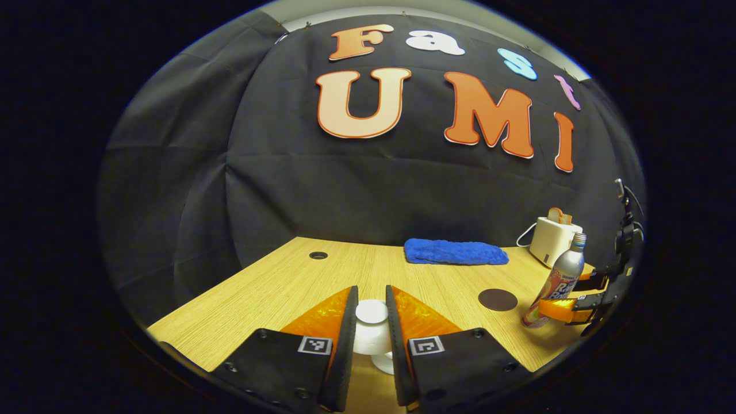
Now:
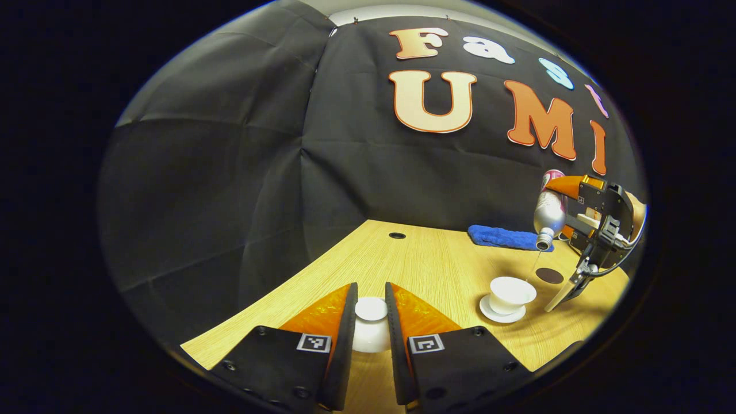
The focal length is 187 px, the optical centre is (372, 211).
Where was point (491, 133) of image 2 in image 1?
[425, 133]
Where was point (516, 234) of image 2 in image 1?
[460, 247]
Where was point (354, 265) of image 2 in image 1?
[254, 290]
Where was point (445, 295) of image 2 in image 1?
hidden
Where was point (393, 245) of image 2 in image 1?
[308, 267]
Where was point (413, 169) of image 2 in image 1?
[335, 180]
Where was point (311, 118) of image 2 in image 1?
[236, 132]
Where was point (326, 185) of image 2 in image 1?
[250, 202]
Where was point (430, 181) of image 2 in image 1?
[354, 193]
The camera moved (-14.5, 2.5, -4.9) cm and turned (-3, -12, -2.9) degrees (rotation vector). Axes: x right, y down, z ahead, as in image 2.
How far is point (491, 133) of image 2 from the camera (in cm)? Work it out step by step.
Same point in image 1: (425, 133)
Lens distortion: too large to triangulate
Depth by eye ≈ 52.4 cm
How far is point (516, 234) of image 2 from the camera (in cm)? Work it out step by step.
Same point in image 1: (460, 247)
Lens distortion: too large to triangulate
Depth by eye ≈ 54.8 cm
